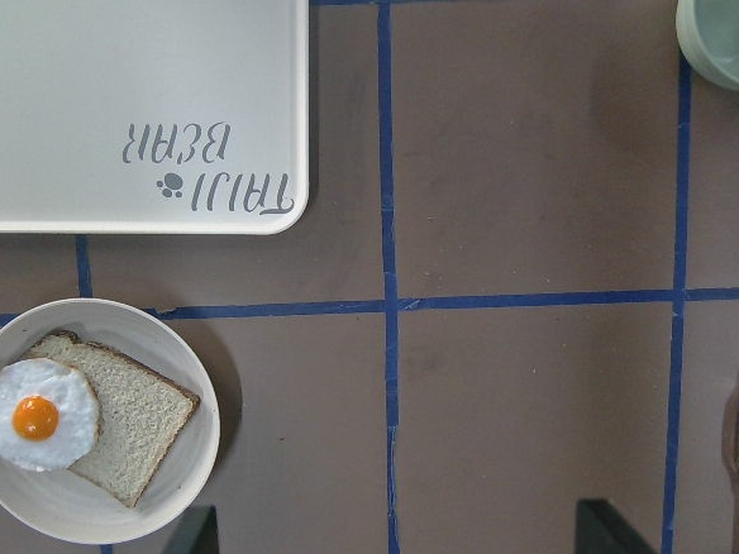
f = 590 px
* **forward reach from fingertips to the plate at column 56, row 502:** 30.5 centimetres
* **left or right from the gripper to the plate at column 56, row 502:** Left
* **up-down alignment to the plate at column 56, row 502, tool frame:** Down 14.0 centimetres
